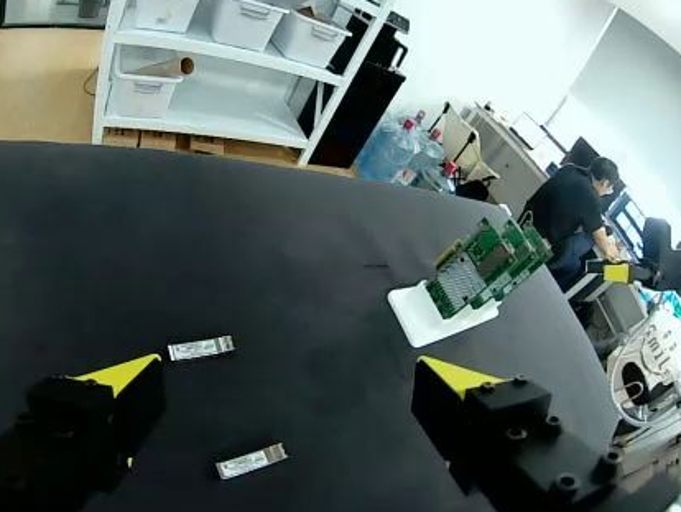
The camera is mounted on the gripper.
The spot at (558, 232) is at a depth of 1716mm.
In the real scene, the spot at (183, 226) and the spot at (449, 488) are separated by 400mm, point to point.
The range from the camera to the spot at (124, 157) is 345mm.
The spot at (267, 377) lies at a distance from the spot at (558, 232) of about 1969mm.
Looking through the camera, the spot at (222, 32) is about 1130mm away.
